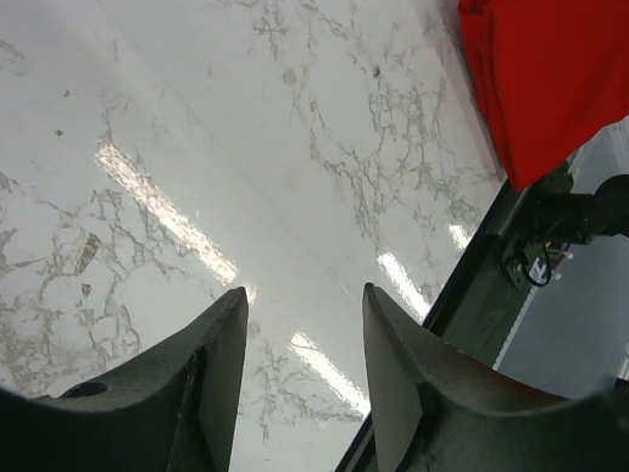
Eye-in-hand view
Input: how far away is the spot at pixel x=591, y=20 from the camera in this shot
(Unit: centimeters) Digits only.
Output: 48.4
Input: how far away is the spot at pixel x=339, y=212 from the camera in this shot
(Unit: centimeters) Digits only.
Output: 41.0
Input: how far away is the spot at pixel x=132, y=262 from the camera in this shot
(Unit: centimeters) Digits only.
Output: 30.1
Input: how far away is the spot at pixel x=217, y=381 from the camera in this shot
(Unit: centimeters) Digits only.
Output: 10.0
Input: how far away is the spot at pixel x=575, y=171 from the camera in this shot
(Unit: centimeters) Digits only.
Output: 69.7
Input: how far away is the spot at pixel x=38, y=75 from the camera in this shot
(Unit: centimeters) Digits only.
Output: 25.8
